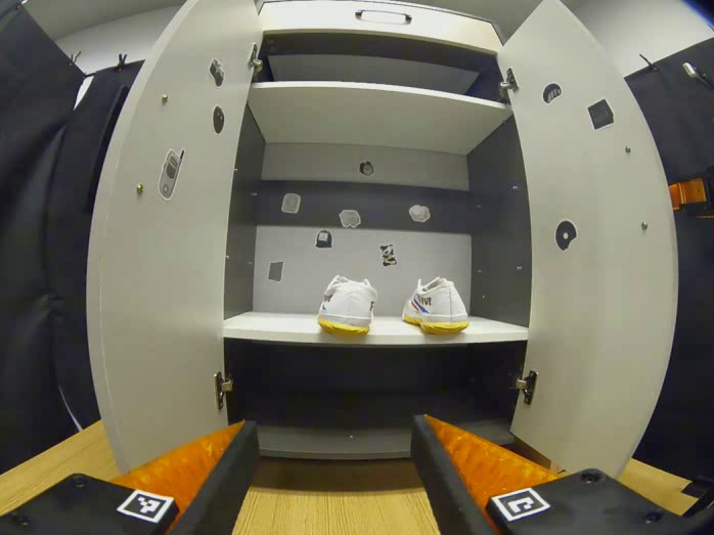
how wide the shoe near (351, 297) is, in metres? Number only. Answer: 0.066
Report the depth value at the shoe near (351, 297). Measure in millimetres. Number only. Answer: 421
